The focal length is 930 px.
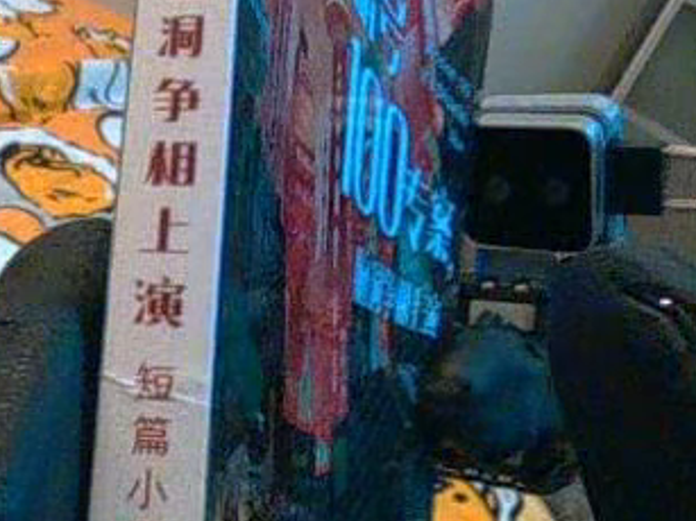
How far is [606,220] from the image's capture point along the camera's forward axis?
0.890ft

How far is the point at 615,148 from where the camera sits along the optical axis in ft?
0.881

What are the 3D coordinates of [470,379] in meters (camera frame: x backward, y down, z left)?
(-0.199, 0.025, -0.025)

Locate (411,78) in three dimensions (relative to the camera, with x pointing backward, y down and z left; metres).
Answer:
(-0.170, -0.034, -0.011)

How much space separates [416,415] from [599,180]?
11.1cm

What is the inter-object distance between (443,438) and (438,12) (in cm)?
8.8

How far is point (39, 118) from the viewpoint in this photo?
2.982 feet

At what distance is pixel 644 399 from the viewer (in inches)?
3.21

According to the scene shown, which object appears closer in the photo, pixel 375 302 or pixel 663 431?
pixel 663 431

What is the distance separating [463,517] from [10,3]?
0.939m

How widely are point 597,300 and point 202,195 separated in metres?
0.041

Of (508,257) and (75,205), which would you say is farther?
(75,205)

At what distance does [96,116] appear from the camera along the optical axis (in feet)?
3.207

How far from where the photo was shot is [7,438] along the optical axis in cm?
6.3

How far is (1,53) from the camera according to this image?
1.006 meters

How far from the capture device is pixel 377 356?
15.5 cm

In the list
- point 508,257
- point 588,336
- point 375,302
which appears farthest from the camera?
point 508,257

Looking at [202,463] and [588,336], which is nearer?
[202,463]

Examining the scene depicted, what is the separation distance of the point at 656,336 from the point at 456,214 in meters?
0.134

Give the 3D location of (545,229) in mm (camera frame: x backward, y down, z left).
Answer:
(-276, -9, -57)

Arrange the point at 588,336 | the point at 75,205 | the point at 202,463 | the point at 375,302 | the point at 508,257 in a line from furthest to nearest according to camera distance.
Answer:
the point at 75,205 > the point at 508,257 > the point at 375,302 > the point at 588,336 > the point at 202,463

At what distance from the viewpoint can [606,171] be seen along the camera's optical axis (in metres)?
0.268

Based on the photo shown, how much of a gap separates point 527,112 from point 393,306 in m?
0.129
